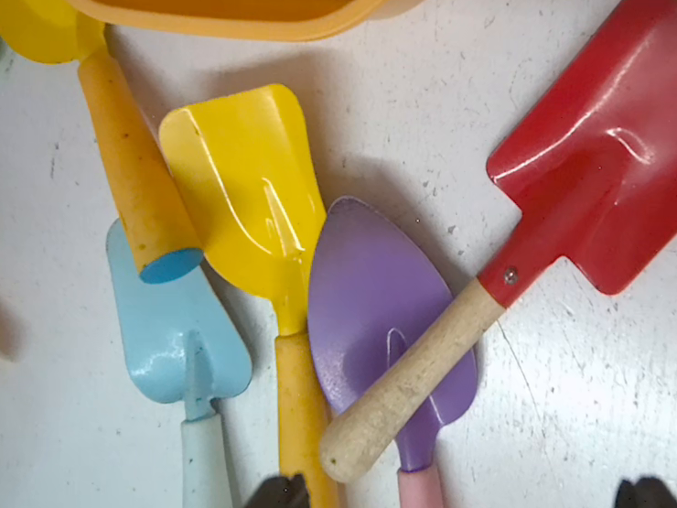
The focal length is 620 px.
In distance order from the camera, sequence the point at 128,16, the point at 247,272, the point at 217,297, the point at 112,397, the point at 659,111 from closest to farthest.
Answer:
the point at 659,111 → the point at 128,16 → the point at 247,272 → the point at 217,297 → the point at 112,397

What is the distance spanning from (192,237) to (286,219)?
39 millimetres

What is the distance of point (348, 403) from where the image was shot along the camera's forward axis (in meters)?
0.288

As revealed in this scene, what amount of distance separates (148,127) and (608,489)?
25.7 centimetres

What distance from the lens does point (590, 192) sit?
0.704 ft

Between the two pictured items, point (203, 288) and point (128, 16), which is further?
point (203, 288)

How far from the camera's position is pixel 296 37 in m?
0.198

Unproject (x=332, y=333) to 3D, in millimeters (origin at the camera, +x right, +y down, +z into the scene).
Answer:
(0, 30, 278)

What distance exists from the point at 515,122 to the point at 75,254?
24.2cm

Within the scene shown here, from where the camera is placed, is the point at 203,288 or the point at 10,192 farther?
the point at 10,192

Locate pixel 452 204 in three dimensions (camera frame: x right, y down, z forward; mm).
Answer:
(48, -20, 251)

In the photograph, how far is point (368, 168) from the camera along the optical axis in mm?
267

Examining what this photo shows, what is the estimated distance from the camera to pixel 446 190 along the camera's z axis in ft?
0.824

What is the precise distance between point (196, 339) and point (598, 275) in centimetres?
19.1

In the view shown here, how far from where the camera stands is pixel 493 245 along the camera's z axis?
0.247 meters

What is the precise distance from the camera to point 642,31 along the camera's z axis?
184 millimetres

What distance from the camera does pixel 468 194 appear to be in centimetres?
24.7

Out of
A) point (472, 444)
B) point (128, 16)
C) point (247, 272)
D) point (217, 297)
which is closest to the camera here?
point (128, 16)

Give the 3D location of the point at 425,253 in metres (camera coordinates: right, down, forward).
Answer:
(0.038, -0.001, 0.263)

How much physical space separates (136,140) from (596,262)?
0.660 ft

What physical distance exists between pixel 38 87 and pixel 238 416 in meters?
0.185

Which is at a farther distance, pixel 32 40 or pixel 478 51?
pixel 32 40

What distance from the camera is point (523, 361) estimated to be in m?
0.252
